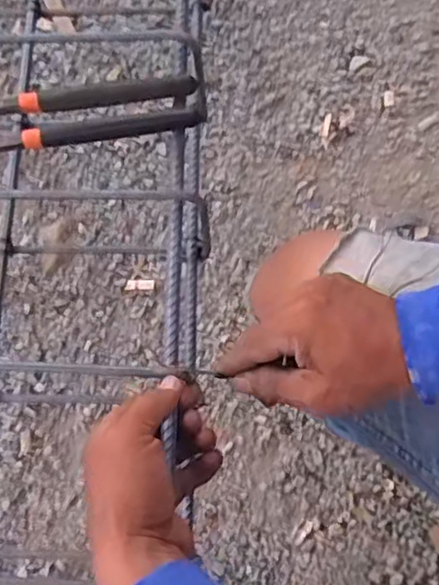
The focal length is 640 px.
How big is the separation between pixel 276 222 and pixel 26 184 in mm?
294

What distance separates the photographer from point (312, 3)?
2.694 feet

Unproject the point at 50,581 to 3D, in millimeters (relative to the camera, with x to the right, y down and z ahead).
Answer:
(-171, 293, 641)

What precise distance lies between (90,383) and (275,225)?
276 mm

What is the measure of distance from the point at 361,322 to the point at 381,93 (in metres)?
0.509

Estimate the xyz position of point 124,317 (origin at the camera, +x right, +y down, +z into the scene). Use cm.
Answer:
(-10.6, 2.8, 71.7)

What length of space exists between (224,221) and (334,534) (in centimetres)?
36.1

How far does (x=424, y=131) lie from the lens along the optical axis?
775 millimetres

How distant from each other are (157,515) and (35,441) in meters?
0.372

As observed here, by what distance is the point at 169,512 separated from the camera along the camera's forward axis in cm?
35.3

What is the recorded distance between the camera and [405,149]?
769 millimetres

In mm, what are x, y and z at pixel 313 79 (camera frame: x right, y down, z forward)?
(116, -259, 795)

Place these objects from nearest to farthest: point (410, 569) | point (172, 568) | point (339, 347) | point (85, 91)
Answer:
point (172, 568)
point (339, 347)
point (85, 91)
point (410, 569)

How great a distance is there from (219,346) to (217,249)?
0.110m

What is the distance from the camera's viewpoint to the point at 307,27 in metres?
0.817

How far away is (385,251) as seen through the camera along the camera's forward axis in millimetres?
467

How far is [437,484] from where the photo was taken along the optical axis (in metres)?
0.425

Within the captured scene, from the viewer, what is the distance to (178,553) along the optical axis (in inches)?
13.52

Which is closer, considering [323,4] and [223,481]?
[223,481]

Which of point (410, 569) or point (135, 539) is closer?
point (135, 539)

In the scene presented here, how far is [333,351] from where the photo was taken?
0.362 meters

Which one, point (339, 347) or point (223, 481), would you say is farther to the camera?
point (223, 481)

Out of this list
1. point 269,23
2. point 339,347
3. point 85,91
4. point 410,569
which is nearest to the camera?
point 339,347
